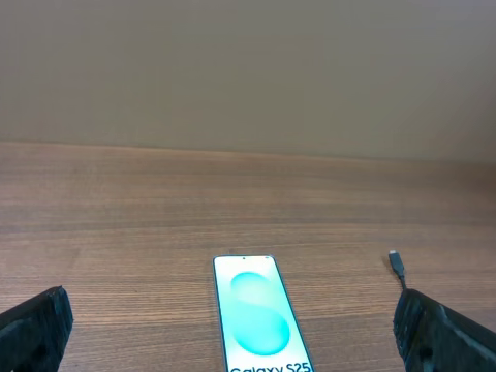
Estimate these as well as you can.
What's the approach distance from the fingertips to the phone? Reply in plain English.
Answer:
The gripper's remaining advance to be level with the phone is 131 millimetres.
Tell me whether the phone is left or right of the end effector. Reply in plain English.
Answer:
Compared with the jaws, the phone is off to the right.
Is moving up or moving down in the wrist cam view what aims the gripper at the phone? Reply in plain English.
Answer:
As shown by the wrist cam, the gripper reaches the phone in aim by moving down.
